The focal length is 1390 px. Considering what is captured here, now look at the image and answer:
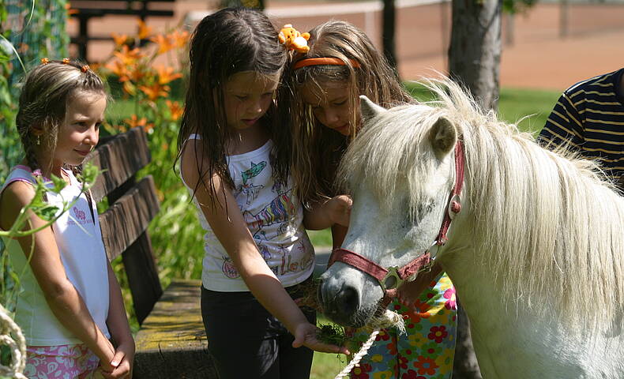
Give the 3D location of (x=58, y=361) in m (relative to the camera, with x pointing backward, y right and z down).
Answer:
(-4.39, -0.80, 0.54)

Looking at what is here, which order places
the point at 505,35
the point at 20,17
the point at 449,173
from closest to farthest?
the point at 449,173, the point at 20,17, the point at 505,35

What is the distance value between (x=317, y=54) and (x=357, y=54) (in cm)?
15

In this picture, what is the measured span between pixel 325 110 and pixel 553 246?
1168 mm

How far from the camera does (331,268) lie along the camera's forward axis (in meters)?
3.92

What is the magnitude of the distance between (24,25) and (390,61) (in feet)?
7.06

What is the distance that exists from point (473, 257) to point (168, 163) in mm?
6220

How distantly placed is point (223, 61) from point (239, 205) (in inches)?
20.4

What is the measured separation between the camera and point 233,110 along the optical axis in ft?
15.2

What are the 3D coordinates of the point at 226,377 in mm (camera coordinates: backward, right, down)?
(-4809, -297, 653)

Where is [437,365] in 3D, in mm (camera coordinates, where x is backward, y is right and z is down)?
(-5160, 469, 657)

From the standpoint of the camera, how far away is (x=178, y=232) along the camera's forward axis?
9.80 m

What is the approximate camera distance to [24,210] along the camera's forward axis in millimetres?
3031

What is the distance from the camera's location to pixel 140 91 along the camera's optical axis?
34.3ft

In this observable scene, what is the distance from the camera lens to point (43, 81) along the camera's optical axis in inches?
176

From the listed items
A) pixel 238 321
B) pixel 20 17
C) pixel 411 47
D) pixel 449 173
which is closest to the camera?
pixel 449 173

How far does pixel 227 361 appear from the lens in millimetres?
4781

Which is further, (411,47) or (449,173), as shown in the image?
(411,47)

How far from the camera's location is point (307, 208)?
507 centimetres

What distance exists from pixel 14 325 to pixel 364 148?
1.44 m

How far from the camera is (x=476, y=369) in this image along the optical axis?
7.46 meters

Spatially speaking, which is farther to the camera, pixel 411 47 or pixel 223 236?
pixel 411 47
